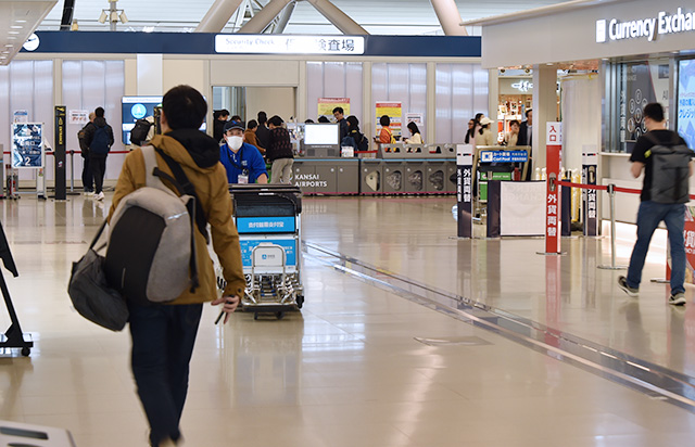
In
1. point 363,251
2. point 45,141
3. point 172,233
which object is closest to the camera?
point 172,233

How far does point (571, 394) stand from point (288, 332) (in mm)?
2273

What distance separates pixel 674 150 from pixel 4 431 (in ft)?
20.5

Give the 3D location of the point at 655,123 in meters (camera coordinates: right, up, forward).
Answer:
(2.37, 0.77, 8.01)

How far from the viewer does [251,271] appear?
748 cm

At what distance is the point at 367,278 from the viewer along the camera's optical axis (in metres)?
9.51

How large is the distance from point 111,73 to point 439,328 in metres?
17.8

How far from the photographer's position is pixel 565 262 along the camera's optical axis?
1070 cm

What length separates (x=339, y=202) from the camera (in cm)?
1941

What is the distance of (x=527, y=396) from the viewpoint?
5.16m

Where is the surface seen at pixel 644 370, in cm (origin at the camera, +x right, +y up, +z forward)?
(166, -82, 580)

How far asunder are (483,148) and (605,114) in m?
2.29

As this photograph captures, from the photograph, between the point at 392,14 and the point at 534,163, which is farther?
the point at 392,14

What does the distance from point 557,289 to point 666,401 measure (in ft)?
12.4

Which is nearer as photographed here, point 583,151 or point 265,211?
point 265,211

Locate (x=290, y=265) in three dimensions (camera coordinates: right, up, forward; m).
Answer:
(-0.42, -0.31, 7.59)

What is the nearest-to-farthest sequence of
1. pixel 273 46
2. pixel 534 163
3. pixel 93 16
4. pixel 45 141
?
pixel 534 163 → pixel 45 141 → pixel 273 46 → pixel 93 16

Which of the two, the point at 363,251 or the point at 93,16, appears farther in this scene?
the point at 93,16

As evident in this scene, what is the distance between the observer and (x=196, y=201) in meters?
3.66

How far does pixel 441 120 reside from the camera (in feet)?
81.1

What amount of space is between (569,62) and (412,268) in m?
5.84

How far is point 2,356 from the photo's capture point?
6.05m

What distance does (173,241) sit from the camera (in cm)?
345
